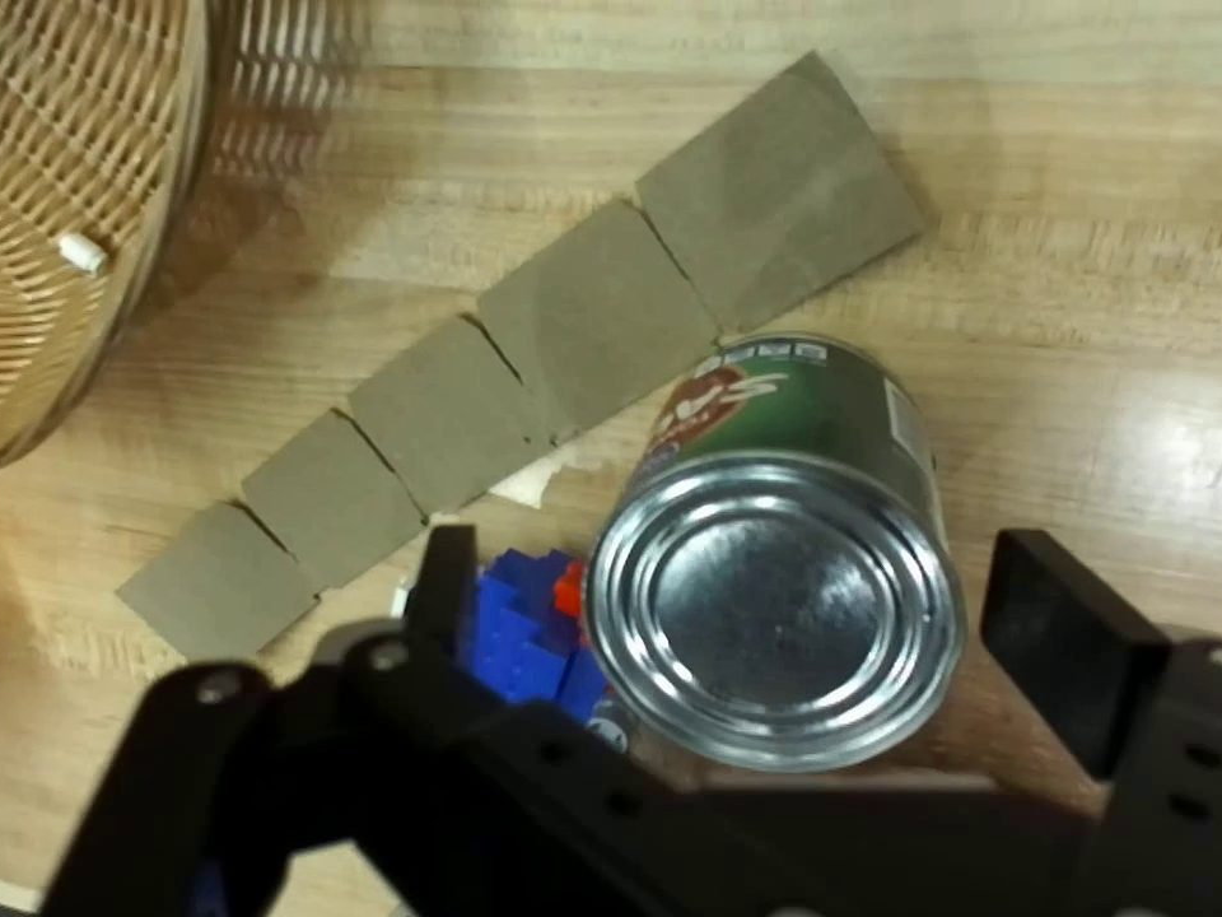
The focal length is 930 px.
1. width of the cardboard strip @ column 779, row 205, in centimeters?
~4.9 centimeters
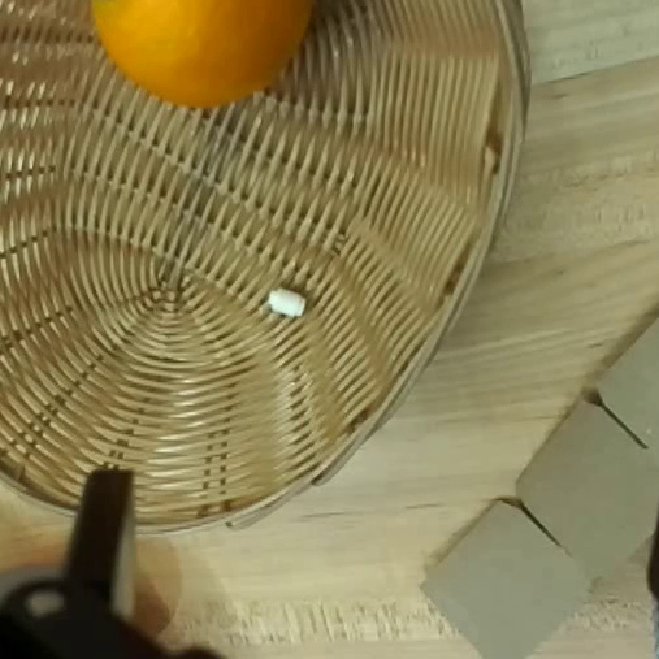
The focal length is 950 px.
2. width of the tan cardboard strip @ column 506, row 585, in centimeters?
~4.9 centimeters
